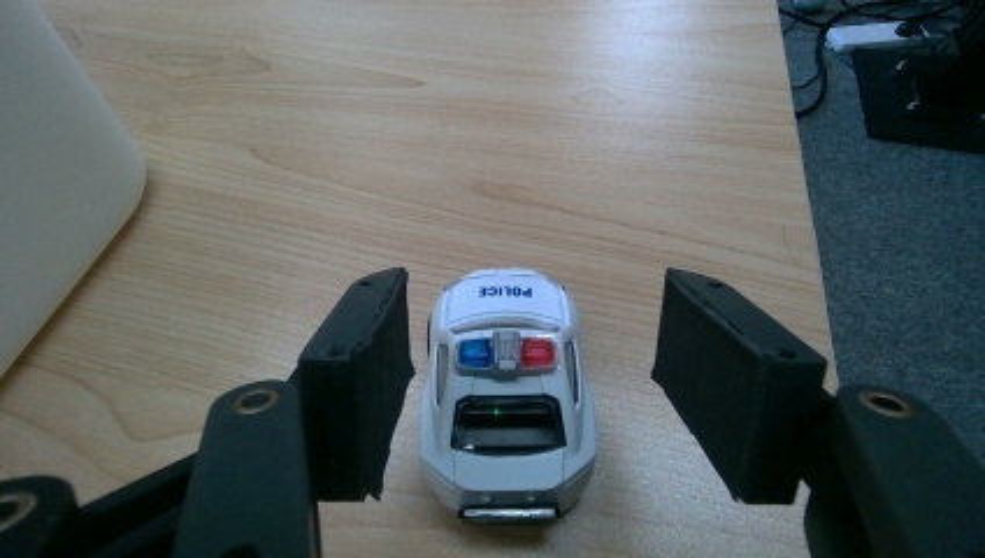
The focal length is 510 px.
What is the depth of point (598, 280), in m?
0.160
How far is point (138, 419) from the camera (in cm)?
14.0
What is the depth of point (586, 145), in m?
0.193
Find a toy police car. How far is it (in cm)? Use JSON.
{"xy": [507, 408], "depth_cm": 10.8}
